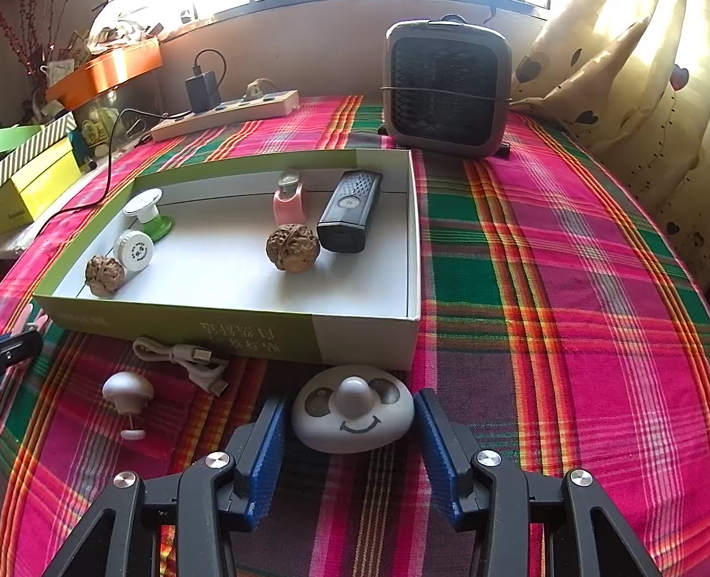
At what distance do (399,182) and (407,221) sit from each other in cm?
3.8

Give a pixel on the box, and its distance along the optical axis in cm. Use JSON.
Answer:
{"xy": [225, 331], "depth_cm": 12.4}

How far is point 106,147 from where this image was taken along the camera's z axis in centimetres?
47.9

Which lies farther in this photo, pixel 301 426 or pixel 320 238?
pixel 320 238

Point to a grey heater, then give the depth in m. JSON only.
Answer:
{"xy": [449, 89], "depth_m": 0.236}

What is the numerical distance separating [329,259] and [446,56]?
208mm

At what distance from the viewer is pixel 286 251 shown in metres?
0.16

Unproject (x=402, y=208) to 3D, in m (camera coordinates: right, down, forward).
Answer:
(0.032, -0.055, 0.214)

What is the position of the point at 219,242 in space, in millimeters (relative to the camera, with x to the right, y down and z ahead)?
(-90, -32, 202)

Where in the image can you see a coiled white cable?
(183, 360)

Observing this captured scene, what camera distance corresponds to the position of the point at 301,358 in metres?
0.13

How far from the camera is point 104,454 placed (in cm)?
10.5

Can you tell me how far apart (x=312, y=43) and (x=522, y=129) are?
0.40 m

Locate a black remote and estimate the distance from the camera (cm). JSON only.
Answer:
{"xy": [350, 210], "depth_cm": 17.7}

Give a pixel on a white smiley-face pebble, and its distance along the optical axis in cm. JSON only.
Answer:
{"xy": [354, 416], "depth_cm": 10.0}

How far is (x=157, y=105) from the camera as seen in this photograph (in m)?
0.55

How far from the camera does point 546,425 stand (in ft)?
0.36

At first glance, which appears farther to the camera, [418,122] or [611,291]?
[418,122]

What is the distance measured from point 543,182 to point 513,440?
0.24 m

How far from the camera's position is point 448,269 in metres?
0.17

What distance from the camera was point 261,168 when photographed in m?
0.22

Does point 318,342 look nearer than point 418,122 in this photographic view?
Yes
